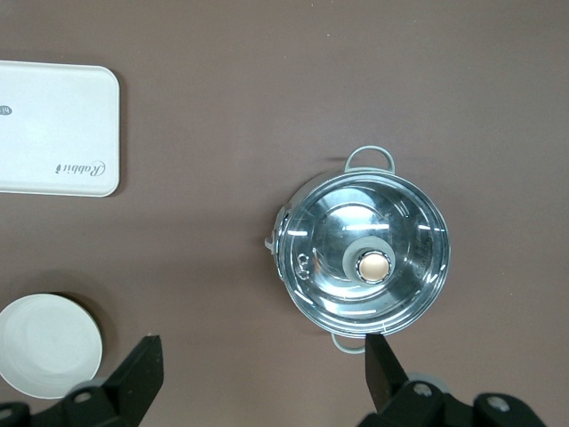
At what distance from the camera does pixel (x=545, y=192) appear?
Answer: roughly 61.1 centimetres
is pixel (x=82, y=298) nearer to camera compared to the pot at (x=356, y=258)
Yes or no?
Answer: no
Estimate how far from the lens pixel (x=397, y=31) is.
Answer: roughly 58.0 centimetres
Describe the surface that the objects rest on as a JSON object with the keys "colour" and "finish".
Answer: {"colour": "brown", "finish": "smooth"}
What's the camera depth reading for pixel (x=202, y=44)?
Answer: roughly 58.1 centimetres
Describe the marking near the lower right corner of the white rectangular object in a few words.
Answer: upside-down cursive lettering
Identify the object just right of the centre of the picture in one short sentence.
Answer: It is a metal pot with a clear lid.
